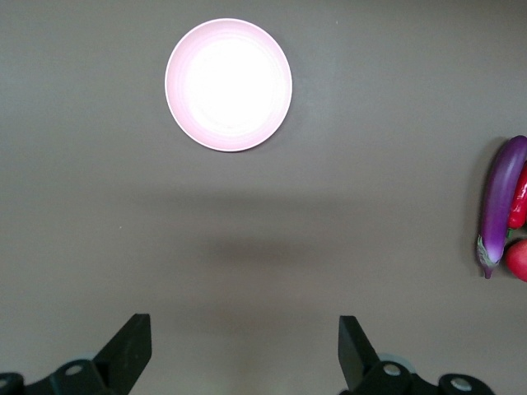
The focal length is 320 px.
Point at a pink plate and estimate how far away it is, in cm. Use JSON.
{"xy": [228, 85], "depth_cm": 50.7}
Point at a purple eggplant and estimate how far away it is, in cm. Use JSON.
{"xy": [501, 197], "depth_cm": 52.2}
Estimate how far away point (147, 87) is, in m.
0.515
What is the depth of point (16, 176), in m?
0.541
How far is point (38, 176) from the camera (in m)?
0.541
